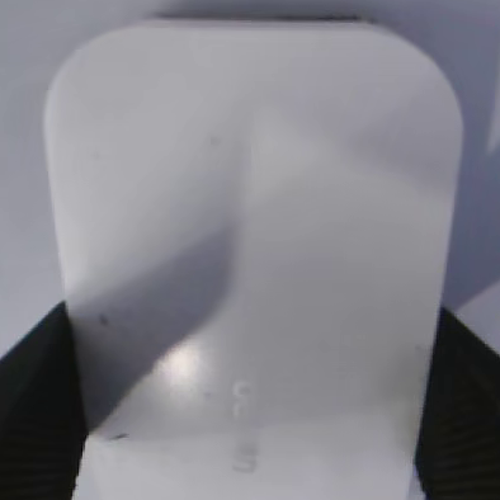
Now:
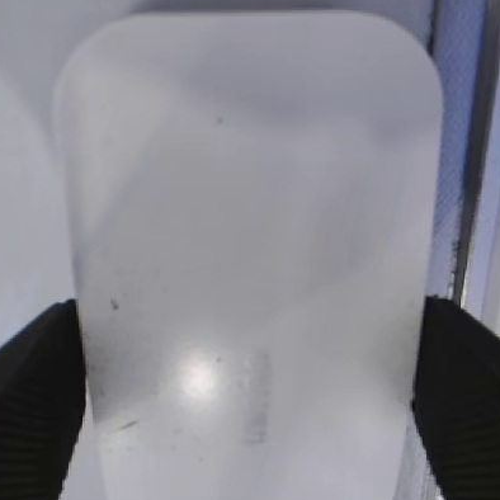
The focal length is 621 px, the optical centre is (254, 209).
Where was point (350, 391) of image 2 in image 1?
out of view
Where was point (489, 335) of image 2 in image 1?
on the gripper
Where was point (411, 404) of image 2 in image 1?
on the gripper
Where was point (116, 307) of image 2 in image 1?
moved
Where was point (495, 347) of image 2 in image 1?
on the gripper
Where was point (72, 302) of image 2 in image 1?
on the gripper
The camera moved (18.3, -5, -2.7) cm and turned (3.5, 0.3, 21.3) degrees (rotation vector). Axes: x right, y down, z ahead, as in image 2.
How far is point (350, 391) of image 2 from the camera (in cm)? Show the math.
Same point in image 1: out of view, so can't triangulate
Depth by eye ≈ 12.0 cm
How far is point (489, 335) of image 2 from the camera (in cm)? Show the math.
Same point in image 1: it moves with the camera, so can't triangulate
Depth by eye ≈ 9.9 cm
